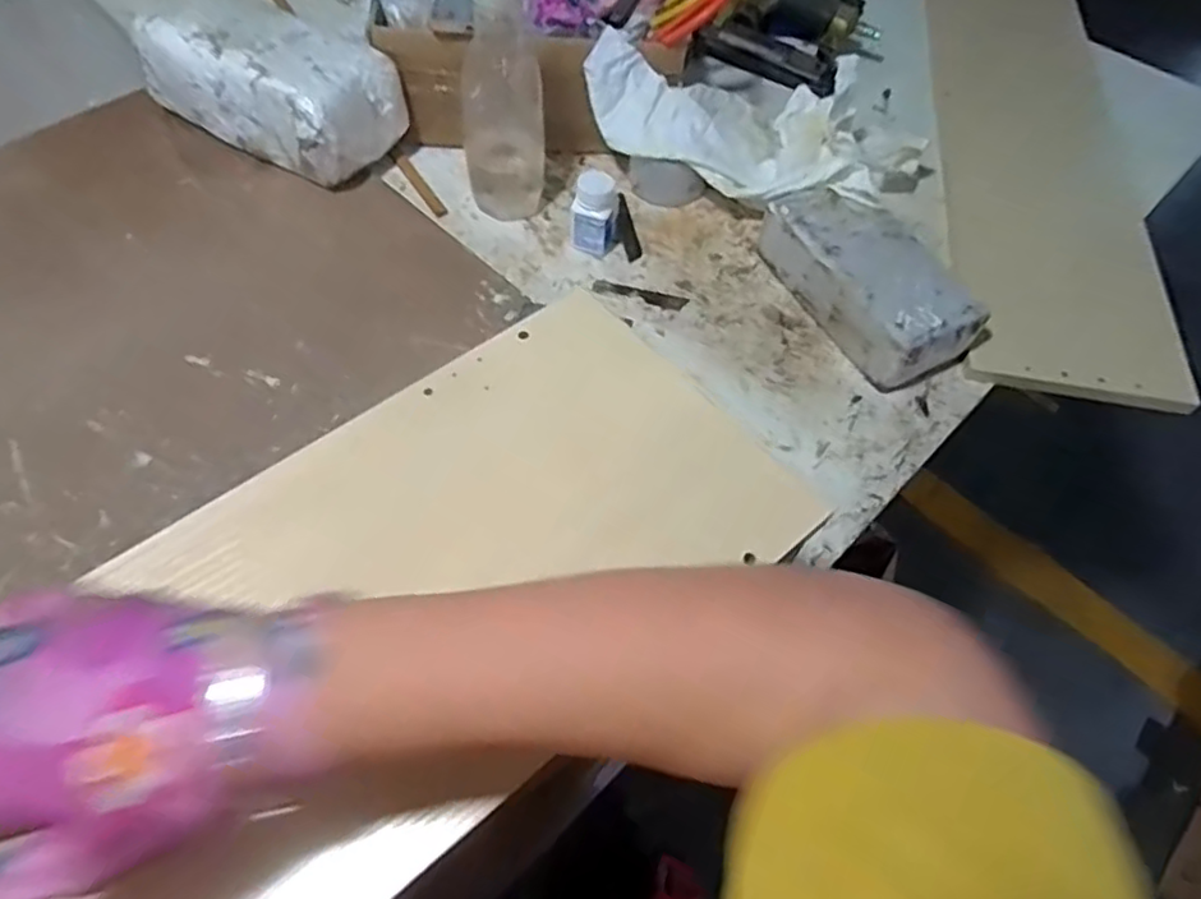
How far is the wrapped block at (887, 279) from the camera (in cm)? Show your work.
Endpoints: (784, 195), (943, 367)
Physical size ≈ 21.4 cm
Apparent size = √((943 − 784)² + (367 − 195)²) = 234 px
Focal length ≈ 740 px
Distance from the camera = focal length × physical size / apparent size = 740 × 21.4 / 234 = 67.7 cm
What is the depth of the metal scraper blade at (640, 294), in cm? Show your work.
Endpoints: (591, 285), (685, 306)
Physical size ≈ 9.3 cm
Apparent size = √((685 − 591)² + (306 − 285)²) = 96 px
Distance from the camera = focal length × physical size / apparent size = 740 × 9.3 / 96 = 71.7 cm
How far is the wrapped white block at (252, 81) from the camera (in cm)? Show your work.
Endpoints: (135, 17), (403, 137)
Physical size ≈ 29.3 cm
Apparent size = √((403 − 135)² + (137 − 17)²) = 294 px
Distance from the camera = focal length × physical size / apparent size = 740 × 29.3 / 294 = 73.7 cm
